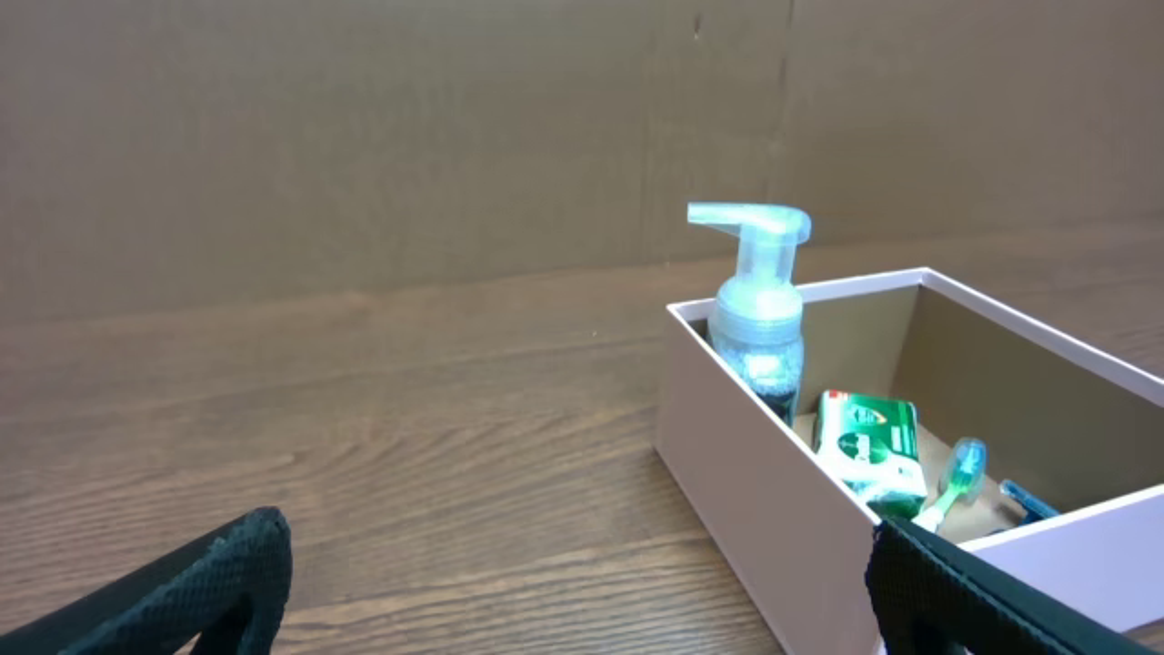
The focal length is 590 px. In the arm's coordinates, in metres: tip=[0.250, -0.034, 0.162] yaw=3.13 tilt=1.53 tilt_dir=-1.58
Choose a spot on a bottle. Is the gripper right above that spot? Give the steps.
Bottle: at (753, 324)
Where the gripper would land: below the image
Gap right in the image ≈ 0.081 m
Gap up in the image ≈ 0.179 m
Image right, in the arm's axes = (cos(yaw), sin(yaw)) = (cos(3.13), sin(3.13)) = (-1.000, 0.012)
Image up, in the arm's axes = (-sin(yaw), cos(yaw)) = (-0.012, -1.000)
Move = gap right * image right + gap up * image up = 0.081 * (-1.000, 0.012) + 0.179 * (-0.012, -1.000) = (-0.083, -0.178) m
New position = tip + move = (0.250, -0.034) + (-0.083, -0.178) = (0.167, -0.212) m
Distance to move = sqrt((-0.083)^2 + (-0.178)^2) = 0.196 m
Lined up (within 0.02 m)? 0.196 >= 0.02, so no
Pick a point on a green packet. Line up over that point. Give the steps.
Green packet: at (866, 426)
Where the gripper would land: below the image
Gap right in the image ≈ 0.172 m
Gap up in the image ≈ 0.216 m
Image right, in the arm's axes = (cos(yaw), sin(yaw)) = (cos(3.13), sin(3.13)) = (-1.000, 0.012)
Image up, in the arm's axes = (-sin(yaw), cos(yaw)) = (-0.012, -1.000)
Move = gap right * image right + gap up * image up = 0.172 * (-1.000, 0.012) + 0.216 * (-0.012, -1.000) = (-0.175, -0.214) m
New position = tip + move = (0.250, -0.034) + (-0.175, -0.214) = (0.075, -0.248) m
Distance to move = sqrt((-0.175)^2 + (-0.214)^2) = 0.276 m
Lined up already (within 0.02 m)? 0.276 >= 0.02, so no
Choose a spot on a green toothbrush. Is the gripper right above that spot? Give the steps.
Green toothbrush: at (959, 484)
Where the gripper would land: below the image
Gap right in the image ≈ 0.215 m
Gap up in the image ≈ 0.184 m
Image right, in the arm's axes = (cos(yaw), sin(yaw)) = (cos(3.13), sin(3.13)) = (-1.000, 0.012)
Image up, in the arm's axes = (-sin(yaw), cos(yaw)) = (-0.012, -1.000)
Move = gap right * image right + gap up * image up = 0.215 * (-1.000, 0.012) + 0.184 * (-0.012, -1.000) = (-0.217, -0.181) m
New position = tip + move = (0.250, -0.034) + (-0.217, -0.181) = (0.033, -0.215) m
Distance to move = sqrt((-0.217)^2 + (-0.181)^2) = 0.283 m
Lined up (within 0.02 m)? 0.283 >= 0.02, so no
